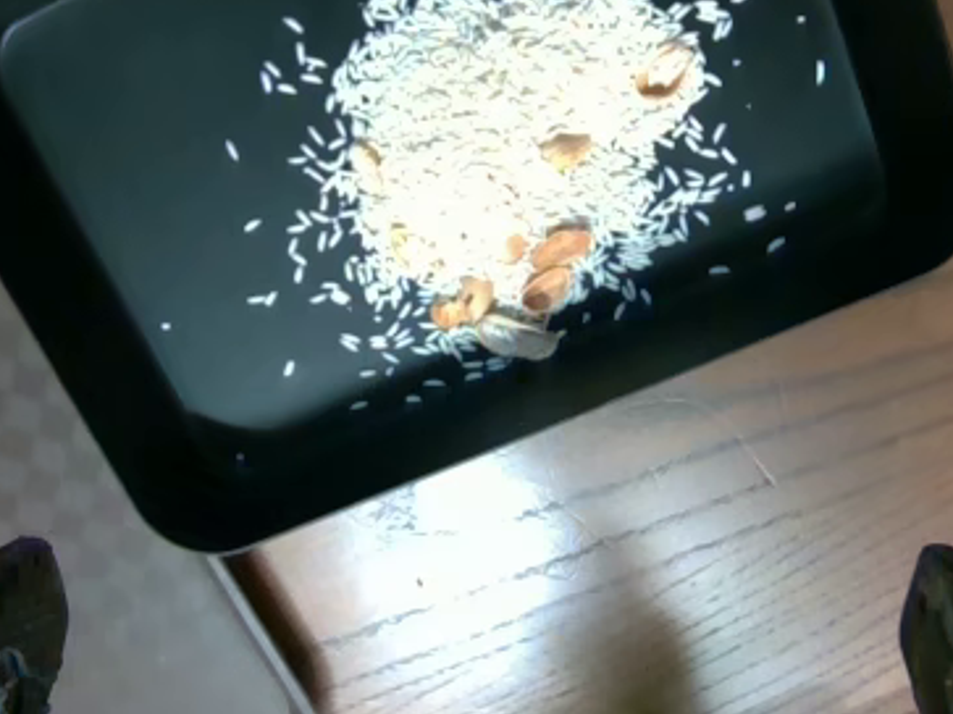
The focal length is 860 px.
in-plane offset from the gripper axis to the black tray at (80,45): 12cm left / 4cm up
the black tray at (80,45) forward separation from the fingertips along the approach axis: 20cm
